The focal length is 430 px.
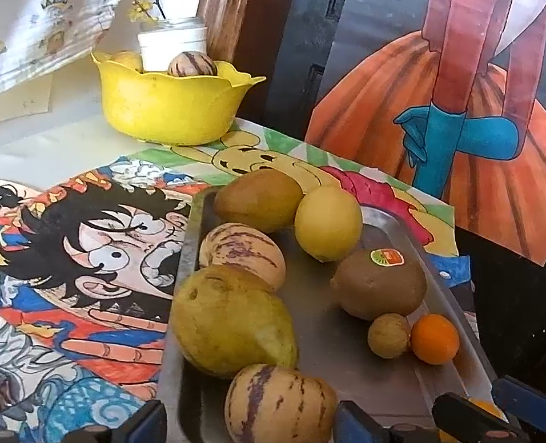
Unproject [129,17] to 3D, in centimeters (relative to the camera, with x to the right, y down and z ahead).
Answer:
(-18.8, -29.1, 51.6)

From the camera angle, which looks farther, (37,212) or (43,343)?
(37,212)

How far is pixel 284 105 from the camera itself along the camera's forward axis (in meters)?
0.857

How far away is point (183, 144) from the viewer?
507 millimetres

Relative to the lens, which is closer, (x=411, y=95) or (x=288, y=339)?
(x=288, y=339)

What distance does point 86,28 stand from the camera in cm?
45.7

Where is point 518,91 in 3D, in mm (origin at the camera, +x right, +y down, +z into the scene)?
(479, -279, 710)

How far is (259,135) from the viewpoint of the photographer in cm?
62.7

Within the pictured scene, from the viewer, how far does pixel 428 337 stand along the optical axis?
24.6 cm

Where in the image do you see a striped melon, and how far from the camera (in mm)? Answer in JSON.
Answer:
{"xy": [279, 414], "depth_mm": 145}

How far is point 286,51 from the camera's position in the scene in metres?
0.814

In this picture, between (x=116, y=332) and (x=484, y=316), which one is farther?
(x=484, y=316)

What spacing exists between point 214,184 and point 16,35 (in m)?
0.277

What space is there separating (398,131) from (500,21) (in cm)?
32.0

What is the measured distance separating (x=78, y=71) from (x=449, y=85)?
645 mm

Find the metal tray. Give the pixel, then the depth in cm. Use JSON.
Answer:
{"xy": [360, 378], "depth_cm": 23.3}

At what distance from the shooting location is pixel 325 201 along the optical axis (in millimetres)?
325

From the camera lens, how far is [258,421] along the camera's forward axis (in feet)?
0.478

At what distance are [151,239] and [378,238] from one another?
20.9 cm
